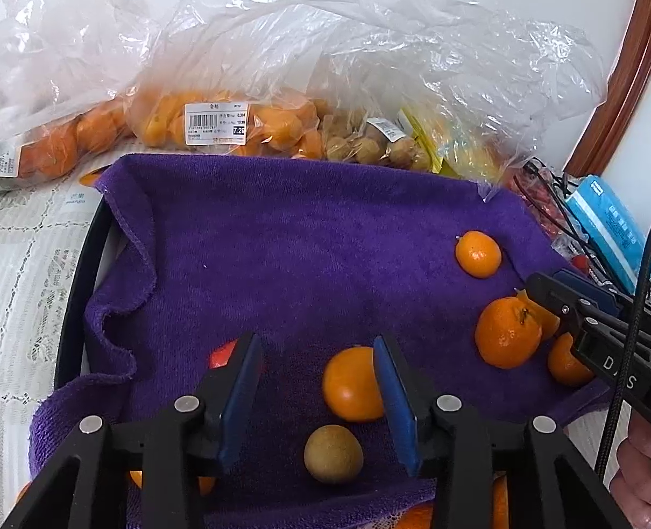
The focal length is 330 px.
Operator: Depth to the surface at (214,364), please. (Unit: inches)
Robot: 5.0 in.
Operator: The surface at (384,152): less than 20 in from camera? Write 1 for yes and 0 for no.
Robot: 1
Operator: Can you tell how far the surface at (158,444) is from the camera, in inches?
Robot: 2.3 in.
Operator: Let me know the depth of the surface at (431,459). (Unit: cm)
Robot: 6.4 cm.
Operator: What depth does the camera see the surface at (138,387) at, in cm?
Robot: 12.4 cm.
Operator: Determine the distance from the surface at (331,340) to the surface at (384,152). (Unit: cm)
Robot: 18.7 cm.
